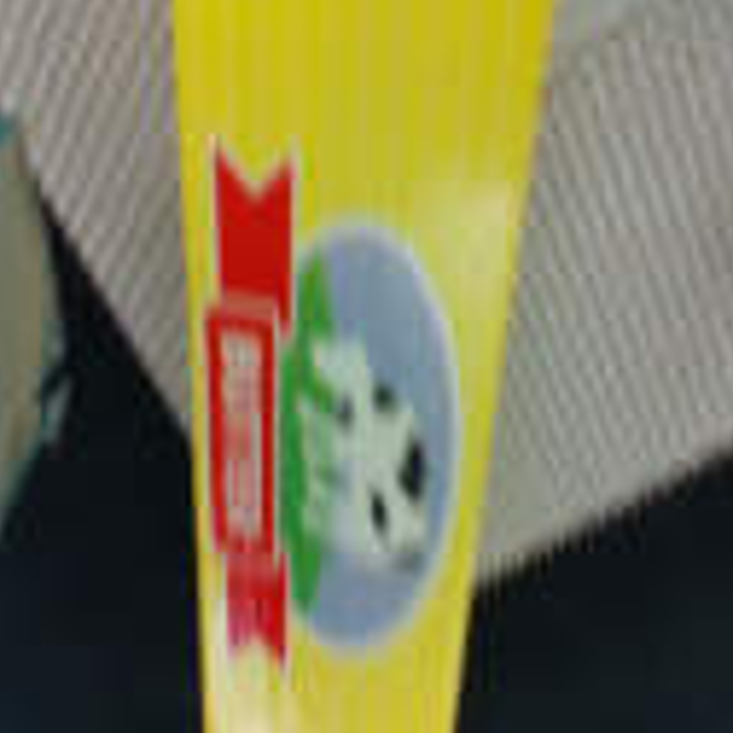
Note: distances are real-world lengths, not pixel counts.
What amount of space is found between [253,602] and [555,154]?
7.6 cm

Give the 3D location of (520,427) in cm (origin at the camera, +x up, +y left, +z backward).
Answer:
(-0.8, -2.8, -12.7)

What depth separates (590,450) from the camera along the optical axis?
0.433ft

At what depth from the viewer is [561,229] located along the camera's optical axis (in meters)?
0.113

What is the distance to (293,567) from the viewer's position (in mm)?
121

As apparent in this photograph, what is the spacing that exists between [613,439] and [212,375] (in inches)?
2.91

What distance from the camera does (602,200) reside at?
112 millimetres

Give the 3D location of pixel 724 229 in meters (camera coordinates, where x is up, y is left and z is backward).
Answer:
(0.017, -0.058, -0.117)

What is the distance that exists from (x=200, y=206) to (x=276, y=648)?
0.213 feet

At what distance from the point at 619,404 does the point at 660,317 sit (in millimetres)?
14

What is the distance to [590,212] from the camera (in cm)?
11.2

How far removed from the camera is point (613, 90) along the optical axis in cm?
10.5

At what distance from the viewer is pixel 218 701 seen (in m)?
0.137

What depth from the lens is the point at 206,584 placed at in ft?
0.407
